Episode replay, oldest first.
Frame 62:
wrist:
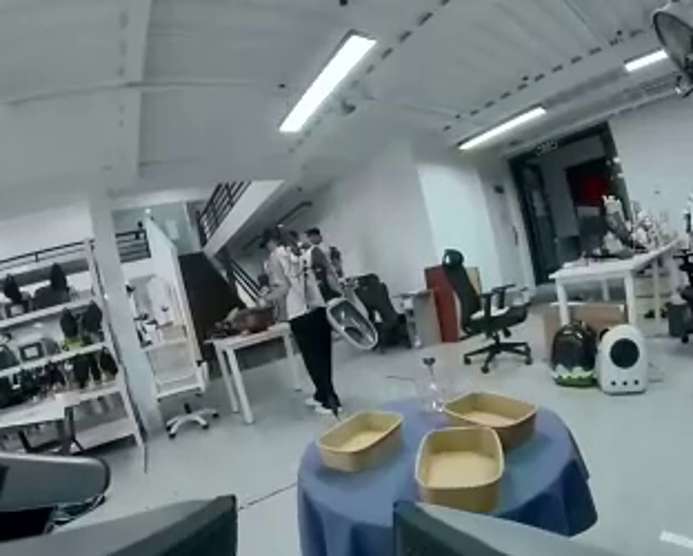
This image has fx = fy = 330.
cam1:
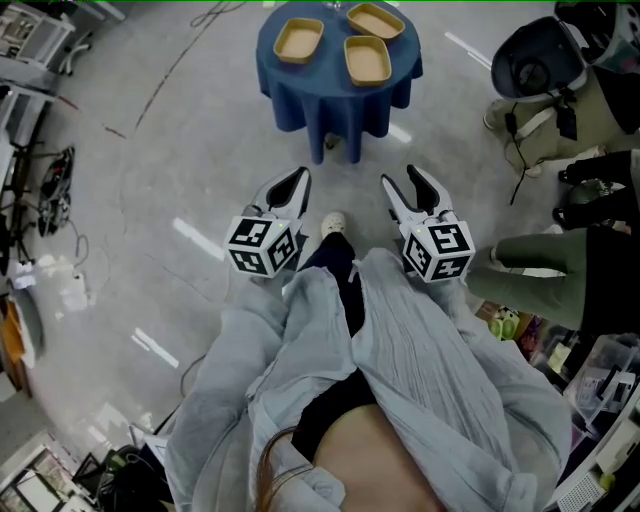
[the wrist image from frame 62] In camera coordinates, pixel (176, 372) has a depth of 2.6 metres.
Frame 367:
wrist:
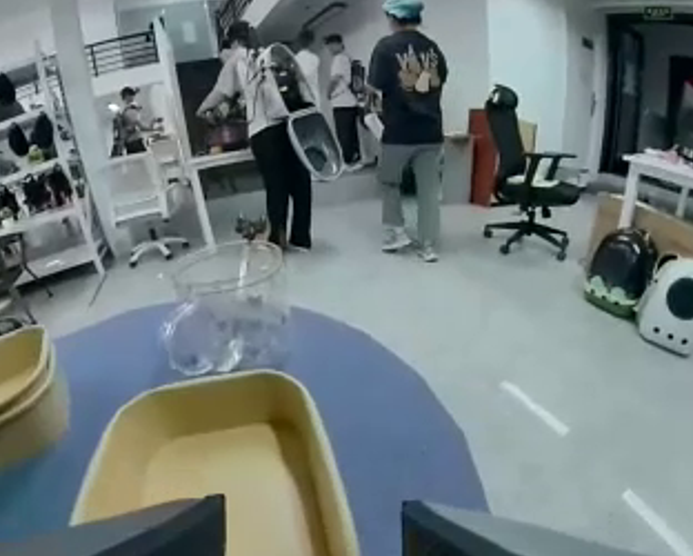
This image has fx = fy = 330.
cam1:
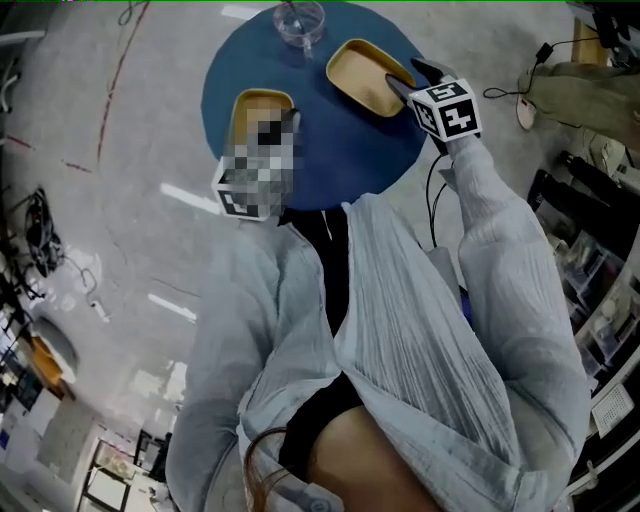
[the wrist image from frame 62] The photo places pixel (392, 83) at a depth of 3.1 metres.
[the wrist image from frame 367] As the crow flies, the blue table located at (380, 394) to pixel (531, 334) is 1.4 metres.
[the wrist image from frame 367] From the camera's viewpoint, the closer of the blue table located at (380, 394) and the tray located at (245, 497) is the tray.
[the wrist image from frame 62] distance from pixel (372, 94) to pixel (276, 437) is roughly 3.1 metres
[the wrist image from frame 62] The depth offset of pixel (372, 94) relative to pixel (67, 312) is 0.7 metres.
